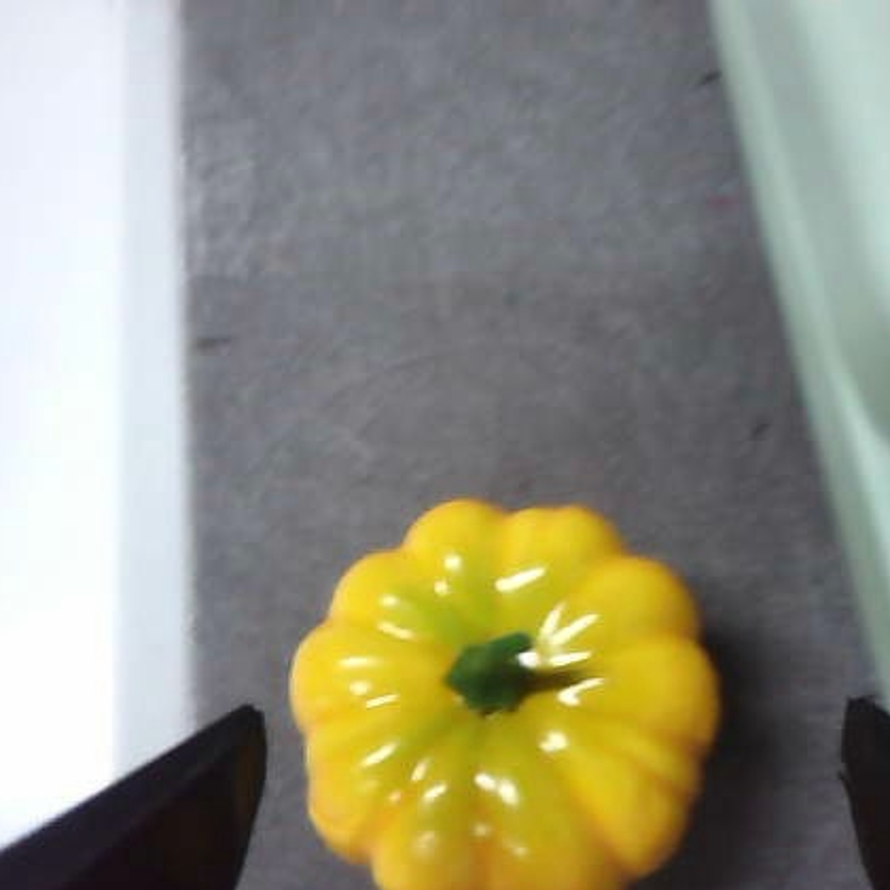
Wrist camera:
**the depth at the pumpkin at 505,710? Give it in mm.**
roughly 163 millimeters

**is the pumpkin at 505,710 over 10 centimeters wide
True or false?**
false

